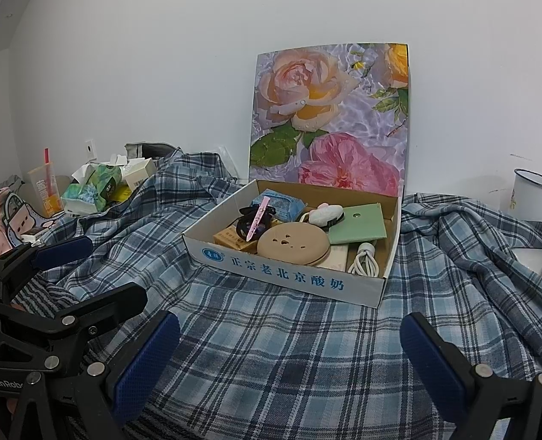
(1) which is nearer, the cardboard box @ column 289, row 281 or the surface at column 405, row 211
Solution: cardboard box @ column 289, row 281
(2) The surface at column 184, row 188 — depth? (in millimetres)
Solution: 498
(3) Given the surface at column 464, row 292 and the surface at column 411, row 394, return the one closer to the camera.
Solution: surface at column 411, row 394
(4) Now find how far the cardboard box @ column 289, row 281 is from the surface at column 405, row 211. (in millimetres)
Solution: 218
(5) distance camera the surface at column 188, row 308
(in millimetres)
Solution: 256
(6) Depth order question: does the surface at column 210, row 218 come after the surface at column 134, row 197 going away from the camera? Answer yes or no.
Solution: No
